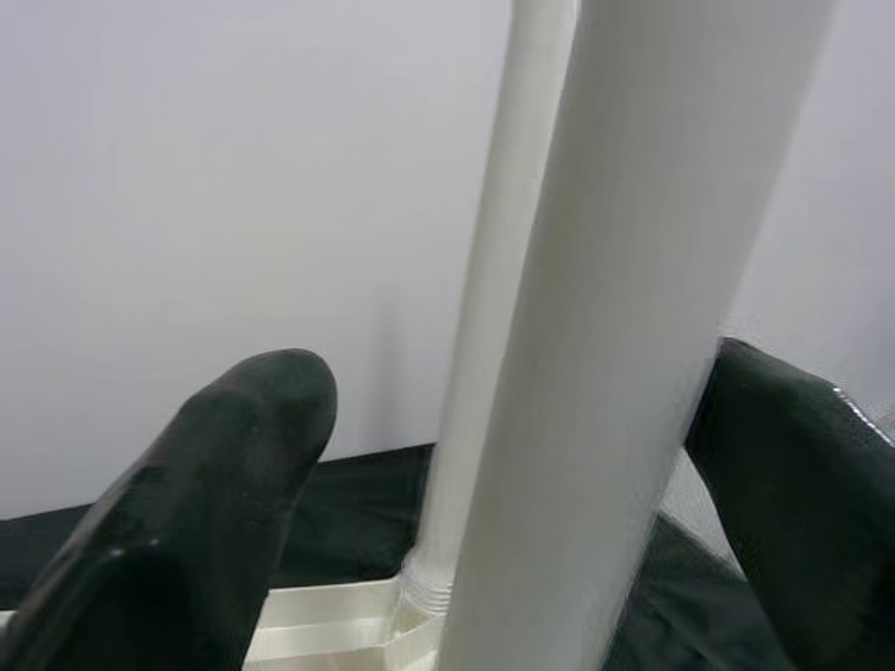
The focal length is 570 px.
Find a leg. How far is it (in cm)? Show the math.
Pixel: (629, 351)
Opposite edges: (519, 294), (711, 361)
Apparent size = √((711 - 519)² + (361 - 294)²) = 203 px
Real size ≈ 2.8 cm
Distance from the camera = focal length × real size / apparent size = 570 × 2.8 / 203 = 7.9 cm
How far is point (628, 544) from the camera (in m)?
0.085
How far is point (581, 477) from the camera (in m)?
0.080
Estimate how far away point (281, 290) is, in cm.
47.1
